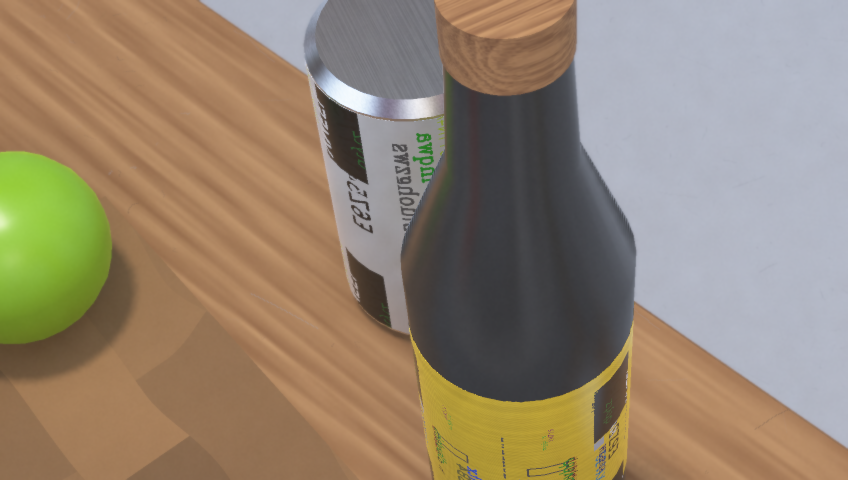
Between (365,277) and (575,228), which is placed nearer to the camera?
(575,228)

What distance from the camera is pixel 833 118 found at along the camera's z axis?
153.6cm

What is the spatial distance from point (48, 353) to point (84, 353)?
0.013 meters

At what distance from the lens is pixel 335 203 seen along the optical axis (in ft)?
1.739

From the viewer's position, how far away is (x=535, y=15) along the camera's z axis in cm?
33.1

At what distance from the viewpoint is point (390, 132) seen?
18.62 inches

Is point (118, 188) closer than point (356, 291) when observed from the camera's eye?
No

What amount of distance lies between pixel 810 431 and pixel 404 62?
0.184 meters

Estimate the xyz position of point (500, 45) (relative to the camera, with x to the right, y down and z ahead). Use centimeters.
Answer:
(1.6, -4.0, 32.9)

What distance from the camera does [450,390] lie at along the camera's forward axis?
419 mm

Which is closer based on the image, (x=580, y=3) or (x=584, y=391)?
(x=584, y=391)

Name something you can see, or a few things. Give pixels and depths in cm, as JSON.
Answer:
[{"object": "bottle", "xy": [518, 261], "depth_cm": 37.8}]

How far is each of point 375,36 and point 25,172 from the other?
0.454 ft

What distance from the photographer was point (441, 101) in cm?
46.7

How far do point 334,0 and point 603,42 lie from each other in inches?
45.30

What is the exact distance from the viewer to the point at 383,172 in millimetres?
489

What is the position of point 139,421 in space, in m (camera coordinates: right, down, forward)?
(-0.097, 0.062, 0.549)

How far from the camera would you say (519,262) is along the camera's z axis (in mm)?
378
